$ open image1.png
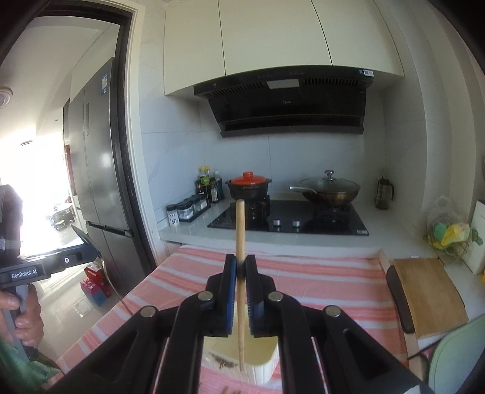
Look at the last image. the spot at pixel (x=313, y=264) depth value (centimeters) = 63
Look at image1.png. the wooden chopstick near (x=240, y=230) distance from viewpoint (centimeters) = 14
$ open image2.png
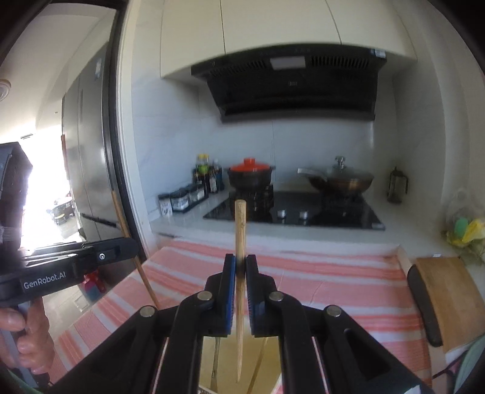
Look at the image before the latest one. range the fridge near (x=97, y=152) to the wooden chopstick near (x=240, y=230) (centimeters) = 116
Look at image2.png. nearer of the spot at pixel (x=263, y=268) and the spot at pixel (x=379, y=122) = spot at pixel (x=263, y=268)
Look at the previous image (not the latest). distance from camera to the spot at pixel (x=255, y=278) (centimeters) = 10
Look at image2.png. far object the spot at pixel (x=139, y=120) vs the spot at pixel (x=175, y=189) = spot at pixel (x=175, y=189)
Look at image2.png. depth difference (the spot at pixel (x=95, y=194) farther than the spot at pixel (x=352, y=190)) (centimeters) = 24
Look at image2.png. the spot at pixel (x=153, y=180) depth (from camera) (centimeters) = 82
